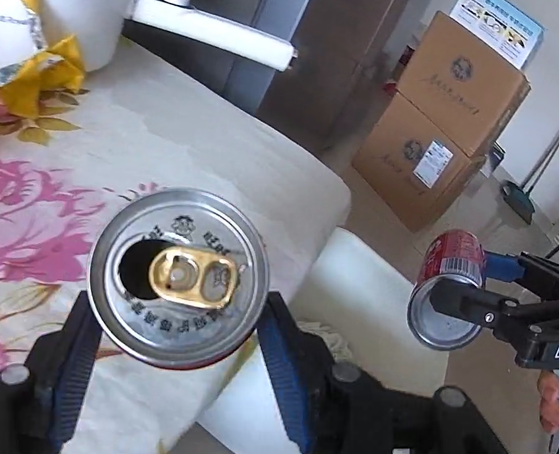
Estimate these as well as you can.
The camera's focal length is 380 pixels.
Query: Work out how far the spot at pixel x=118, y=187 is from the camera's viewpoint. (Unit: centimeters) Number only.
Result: 27.5
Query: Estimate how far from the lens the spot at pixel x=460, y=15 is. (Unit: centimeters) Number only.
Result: 89.4
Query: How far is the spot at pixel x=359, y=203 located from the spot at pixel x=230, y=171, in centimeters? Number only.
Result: 79.8
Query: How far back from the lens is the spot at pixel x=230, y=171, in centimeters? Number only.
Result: 36.0
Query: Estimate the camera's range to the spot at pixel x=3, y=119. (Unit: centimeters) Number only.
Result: 25.9
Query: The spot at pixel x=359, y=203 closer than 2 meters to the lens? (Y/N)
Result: Y
